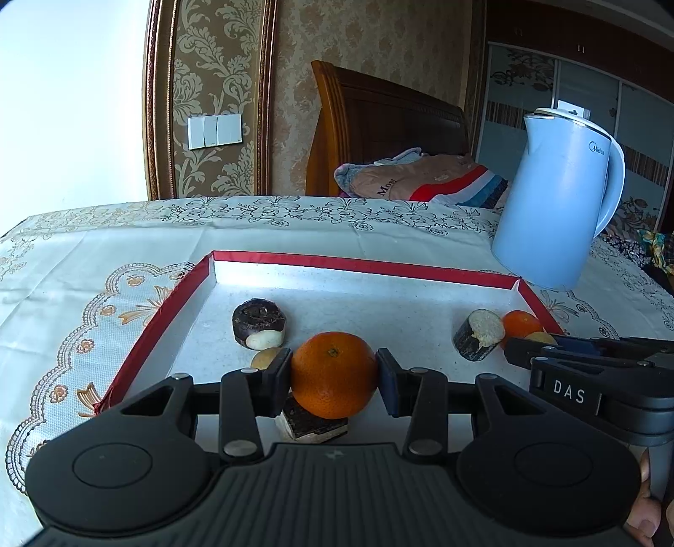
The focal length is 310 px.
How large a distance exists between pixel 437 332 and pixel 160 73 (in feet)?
2.69

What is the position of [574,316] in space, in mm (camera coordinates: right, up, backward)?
(294, -44, -300)

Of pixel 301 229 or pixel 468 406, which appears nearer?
pixel 468 406

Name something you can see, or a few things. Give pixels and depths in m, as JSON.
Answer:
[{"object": "table", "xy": [105, 269], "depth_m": 0.303}, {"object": "shallow red-rimmed tray", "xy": [358, 265], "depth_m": 0.294}]

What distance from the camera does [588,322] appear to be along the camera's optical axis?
0.29 meters

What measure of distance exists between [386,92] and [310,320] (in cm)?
143.9

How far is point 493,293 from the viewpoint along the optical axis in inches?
11.82

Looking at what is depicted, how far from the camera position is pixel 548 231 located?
0.34 m

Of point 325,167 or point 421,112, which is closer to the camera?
point 325,167

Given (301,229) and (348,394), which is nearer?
(348,394)

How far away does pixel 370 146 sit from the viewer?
1.26 metres

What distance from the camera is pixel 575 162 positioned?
0.29 m

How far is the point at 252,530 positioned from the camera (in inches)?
1.48

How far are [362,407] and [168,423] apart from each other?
8.8 centimetres

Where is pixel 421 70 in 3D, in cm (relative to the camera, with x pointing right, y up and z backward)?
(56.2, 132.4, -162.1)

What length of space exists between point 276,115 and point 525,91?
125.67 inches

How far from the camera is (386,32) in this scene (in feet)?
4.01

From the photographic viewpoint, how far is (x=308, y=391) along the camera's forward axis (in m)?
0.13
